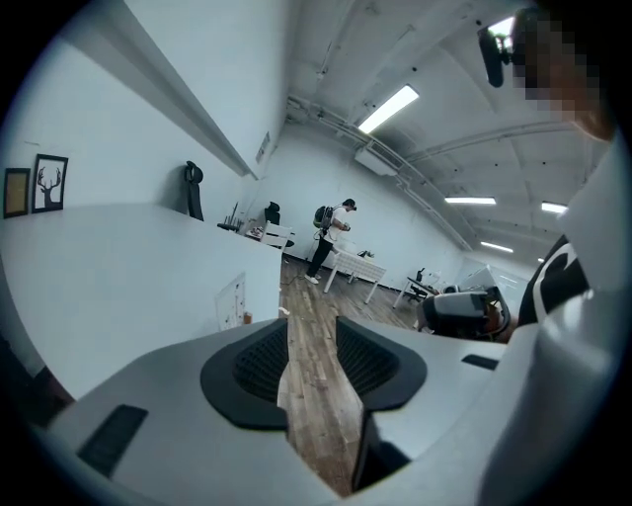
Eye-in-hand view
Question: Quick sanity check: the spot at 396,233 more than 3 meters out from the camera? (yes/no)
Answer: Yes

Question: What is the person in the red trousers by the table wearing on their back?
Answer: The person's trousers are black, not red, and they are wearing a backpack.

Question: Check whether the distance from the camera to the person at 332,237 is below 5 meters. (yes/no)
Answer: Yes

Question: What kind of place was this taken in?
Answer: A white-walled indoor workspace

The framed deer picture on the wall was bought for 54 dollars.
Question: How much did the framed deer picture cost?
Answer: The framed deer picture cost 54 dollars.

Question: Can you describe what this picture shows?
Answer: A fisheye view past two dark gripper fingers shows a white-walled room with a wooden floor, where a person wearing a cap and a backpack stands by a white table while another person is partly visible close up on the right.

